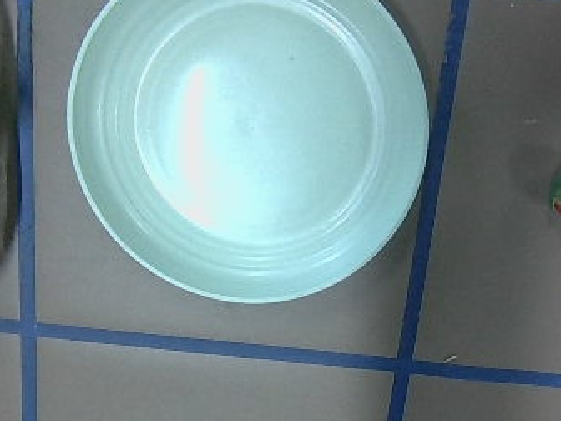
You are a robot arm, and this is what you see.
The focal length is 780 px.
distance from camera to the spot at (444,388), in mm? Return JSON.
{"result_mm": 493}
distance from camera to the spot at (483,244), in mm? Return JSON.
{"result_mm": 465}
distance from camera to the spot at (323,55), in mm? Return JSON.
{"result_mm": 438}
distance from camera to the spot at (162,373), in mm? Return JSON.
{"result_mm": 505}
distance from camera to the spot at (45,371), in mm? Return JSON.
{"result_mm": 510}
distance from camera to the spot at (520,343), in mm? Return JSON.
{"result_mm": 480}
